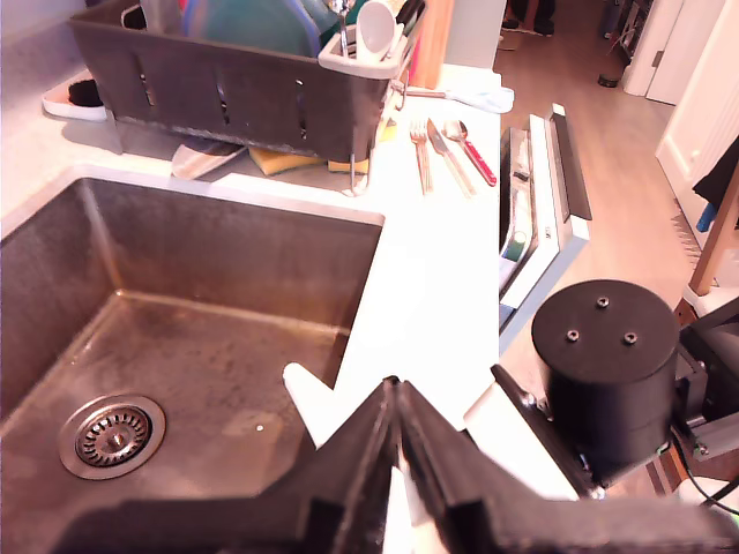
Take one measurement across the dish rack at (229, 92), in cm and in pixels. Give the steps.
Physical size ≈ 32.8 cm
Edge pixels: (101, 95), (390, 97)
Size in the image = √((390 - 101)² + (97 - 95)²) = 289 px
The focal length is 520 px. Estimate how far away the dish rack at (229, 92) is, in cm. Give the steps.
Depth = focal length · physical size / size in the image = 520 · 32.8 / 289 = 59.0 cm
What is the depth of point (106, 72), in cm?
57.2
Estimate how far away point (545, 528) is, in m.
0.05
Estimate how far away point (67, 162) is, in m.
0.62
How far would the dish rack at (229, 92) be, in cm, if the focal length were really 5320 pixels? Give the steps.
Depth = focal length · physical size / size in the image = 5320 · 32.8 / 289 = 603.8 cm
